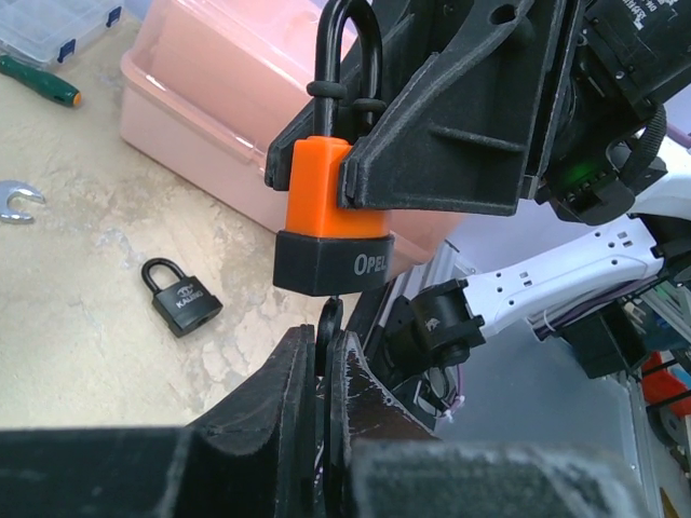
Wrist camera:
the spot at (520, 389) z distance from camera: 734 mm
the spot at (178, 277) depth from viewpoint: 511 mm
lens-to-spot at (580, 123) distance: 247 mm
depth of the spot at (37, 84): 536 mm
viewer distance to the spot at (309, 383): 105 mm
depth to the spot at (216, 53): 469 mm
